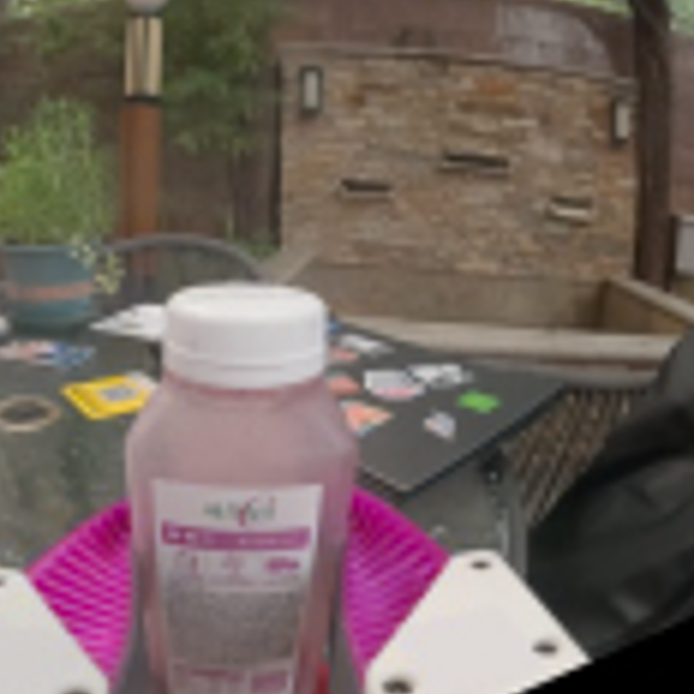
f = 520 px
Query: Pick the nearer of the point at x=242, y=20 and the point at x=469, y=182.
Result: the point at x=242, y=20
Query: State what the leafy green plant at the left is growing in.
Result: a pot with a band around it
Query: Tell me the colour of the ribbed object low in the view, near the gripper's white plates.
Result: bright pink or magenta
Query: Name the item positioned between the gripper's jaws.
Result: a bottle with a white cap
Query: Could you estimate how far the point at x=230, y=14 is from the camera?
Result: 2.59 metres
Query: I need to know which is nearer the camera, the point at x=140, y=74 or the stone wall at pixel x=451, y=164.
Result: the point at x=140, y=74
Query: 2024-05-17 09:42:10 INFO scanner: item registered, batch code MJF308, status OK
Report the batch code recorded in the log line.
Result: The batch code is MJF308.
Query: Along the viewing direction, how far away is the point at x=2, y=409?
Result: 0.38 metres
